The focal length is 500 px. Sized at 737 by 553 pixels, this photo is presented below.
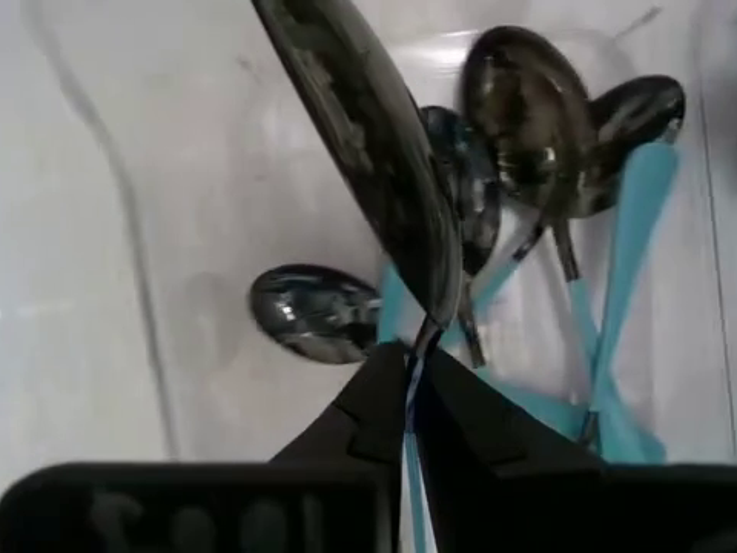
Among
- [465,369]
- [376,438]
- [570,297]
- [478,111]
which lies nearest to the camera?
[376,438]

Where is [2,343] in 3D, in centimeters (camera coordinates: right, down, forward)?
(-14.8, 2.7, 19.6)

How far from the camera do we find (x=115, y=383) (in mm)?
200

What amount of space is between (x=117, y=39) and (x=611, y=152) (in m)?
0.19

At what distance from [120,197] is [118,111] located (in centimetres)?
3.2

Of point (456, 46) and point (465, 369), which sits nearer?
point (465, 369)

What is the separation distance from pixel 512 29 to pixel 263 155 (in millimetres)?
102

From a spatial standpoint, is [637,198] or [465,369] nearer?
[465,369]

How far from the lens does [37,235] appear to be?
192mm

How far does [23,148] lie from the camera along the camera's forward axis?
18.7 cm

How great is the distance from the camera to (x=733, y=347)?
0.21 m

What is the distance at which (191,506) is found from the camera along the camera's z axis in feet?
0.11

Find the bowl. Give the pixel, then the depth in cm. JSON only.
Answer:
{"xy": [363, 146], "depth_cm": 8.5}

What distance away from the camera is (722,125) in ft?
0.64

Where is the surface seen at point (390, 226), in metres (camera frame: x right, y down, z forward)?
(0.004, -0.009, 0.090)

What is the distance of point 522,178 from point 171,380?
0.513ft

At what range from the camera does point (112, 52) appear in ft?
0.61

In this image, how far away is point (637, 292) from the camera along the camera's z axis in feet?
0.66
